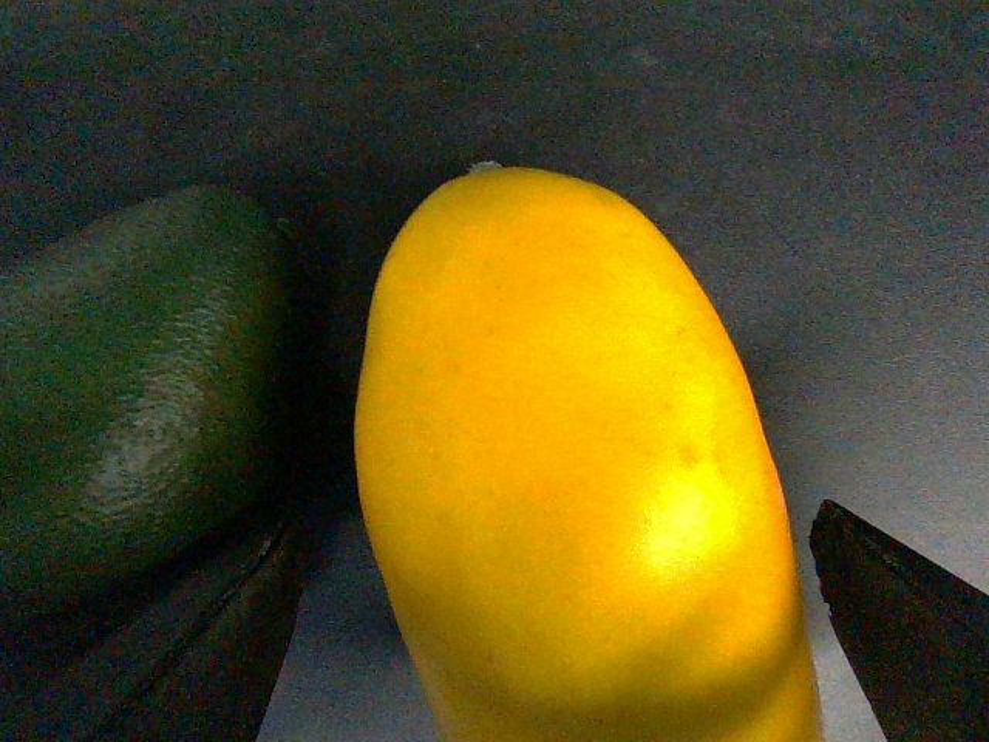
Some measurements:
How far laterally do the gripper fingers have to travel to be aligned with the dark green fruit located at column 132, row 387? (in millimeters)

Left by 59 mm.

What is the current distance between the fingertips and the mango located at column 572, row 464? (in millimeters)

Roughly 35 mm.

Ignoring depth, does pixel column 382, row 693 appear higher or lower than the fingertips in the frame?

Lower.

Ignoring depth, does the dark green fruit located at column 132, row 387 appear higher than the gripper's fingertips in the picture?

Yes.

